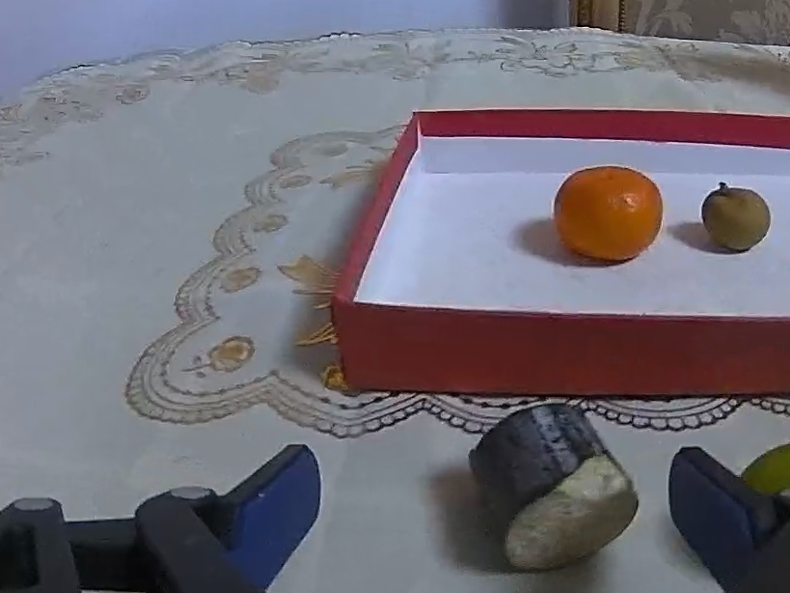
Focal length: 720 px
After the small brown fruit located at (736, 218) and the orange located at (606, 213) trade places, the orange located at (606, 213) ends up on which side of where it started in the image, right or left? right
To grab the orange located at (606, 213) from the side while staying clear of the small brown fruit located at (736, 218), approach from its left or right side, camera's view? left
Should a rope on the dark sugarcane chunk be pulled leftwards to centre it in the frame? yes
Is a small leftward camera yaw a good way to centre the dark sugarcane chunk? no
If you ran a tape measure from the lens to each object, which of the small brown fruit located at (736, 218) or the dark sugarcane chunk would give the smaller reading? the dark sugarcane chunk
